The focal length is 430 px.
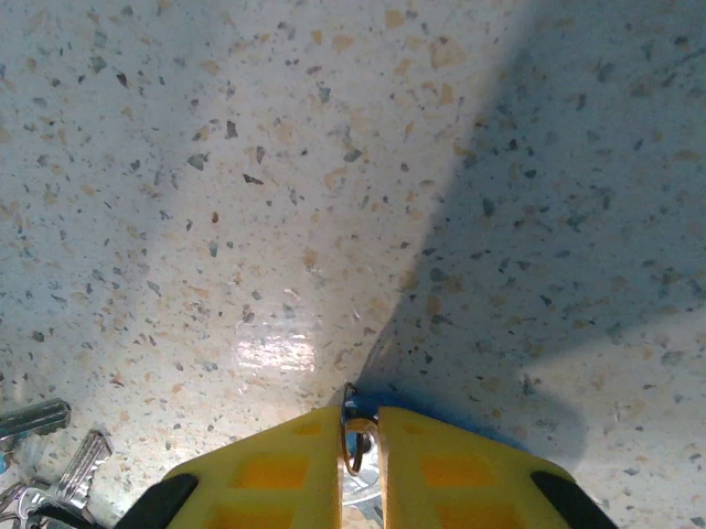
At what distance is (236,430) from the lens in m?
0.108

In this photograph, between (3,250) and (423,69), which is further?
(3,250)

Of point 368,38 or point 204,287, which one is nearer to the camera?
point 368,38

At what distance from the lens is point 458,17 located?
68mm

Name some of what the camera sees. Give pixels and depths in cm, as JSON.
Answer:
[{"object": "keys", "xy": [79, 464], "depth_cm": 12.5}]

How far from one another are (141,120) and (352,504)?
0.101m

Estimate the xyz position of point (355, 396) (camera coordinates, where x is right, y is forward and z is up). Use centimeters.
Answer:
(0.0, 9.7, -2.9)

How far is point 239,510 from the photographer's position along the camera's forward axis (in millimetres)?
59

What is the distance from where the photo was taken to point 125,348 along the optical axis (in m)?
0.107

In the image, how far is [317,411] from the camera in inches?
3.44

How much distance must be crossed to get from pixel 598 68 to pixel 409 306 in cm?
5.1

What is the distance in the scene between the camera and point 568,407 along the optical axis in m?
0.086

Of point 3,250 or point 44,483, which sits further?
point 44,483

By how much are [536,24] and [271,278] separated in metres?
0.066

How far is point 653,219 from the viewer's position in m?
0.072

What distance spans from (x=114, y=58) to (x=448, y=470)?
0.098 meters

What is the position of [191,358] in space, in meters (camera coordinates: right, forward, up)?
(-0.039, 0.104, -0.022)

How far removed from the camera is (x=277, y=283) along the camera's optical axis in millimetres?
92
